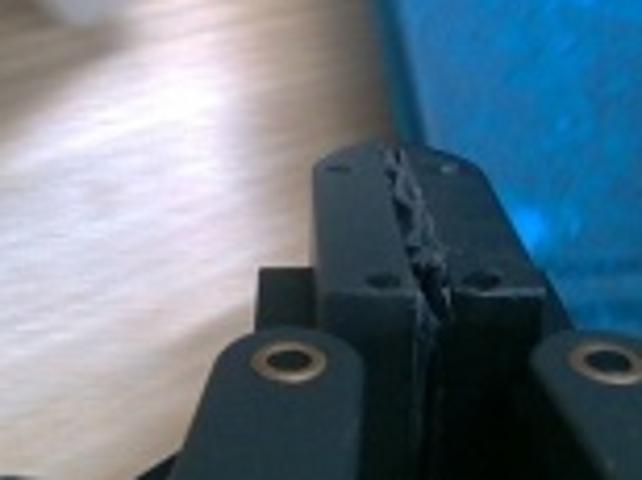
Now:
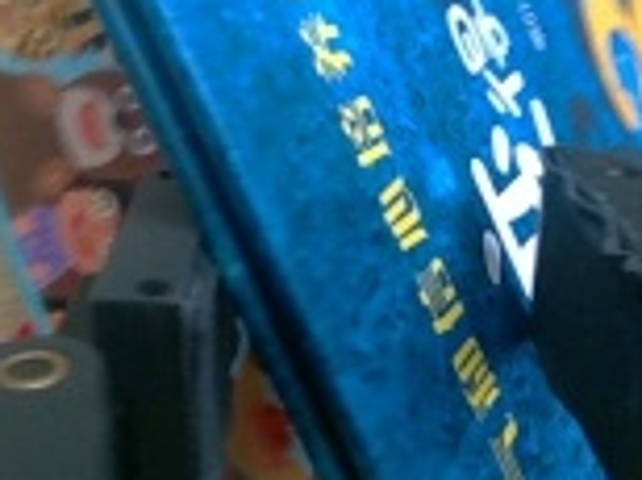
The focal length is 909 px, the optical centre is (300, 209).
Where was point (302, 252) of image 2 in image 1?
moved
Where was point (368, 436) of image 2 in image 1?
moved
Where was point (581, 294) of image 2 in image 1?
on the gripper
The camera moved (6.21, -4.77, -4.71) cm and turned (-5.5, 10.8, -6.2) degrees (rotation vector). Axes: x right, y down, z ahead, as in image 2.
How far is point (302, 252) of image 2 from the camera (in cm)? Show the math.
Match in image 1: it moved, so can't triangulate
Estimated depth ≈ 8.3 cm
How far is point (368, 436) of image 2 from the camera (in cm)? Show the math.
Match in image 1: it moved, so can't triangulate
Estimated depth ≈ 8.2 cm
